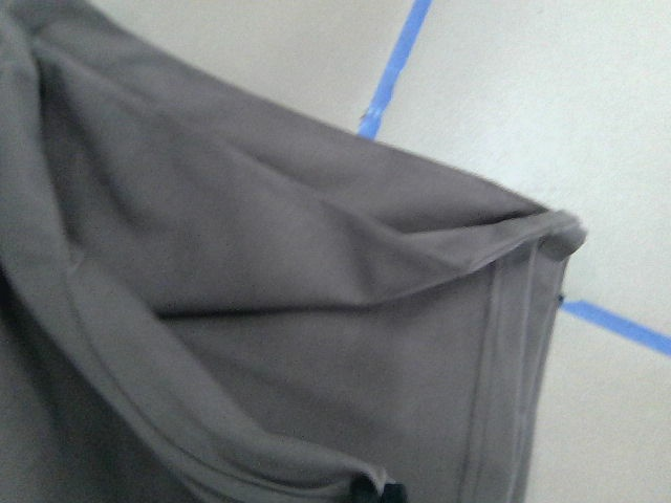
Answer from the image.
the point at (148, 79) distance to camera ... 25.5 cm.
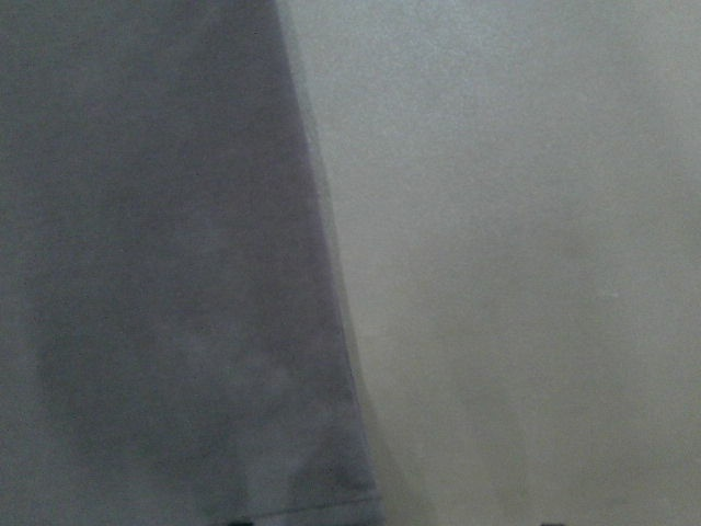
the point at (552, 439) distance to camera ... 15.0 cm.
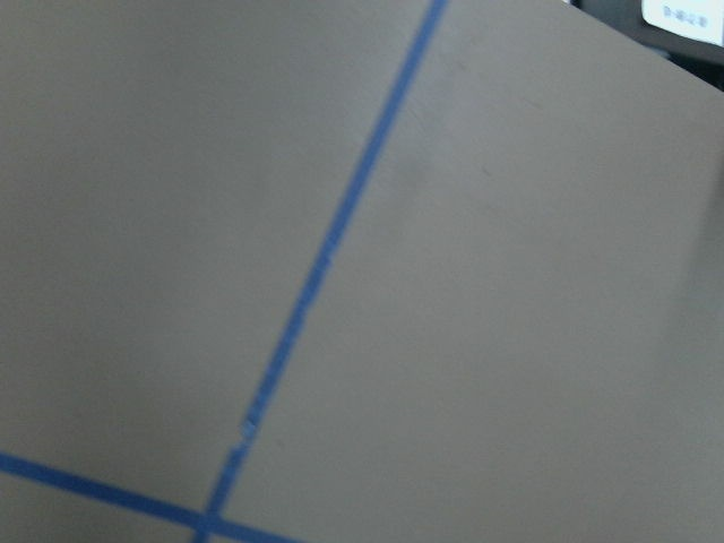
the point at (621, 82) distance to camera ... 37.1 cm.
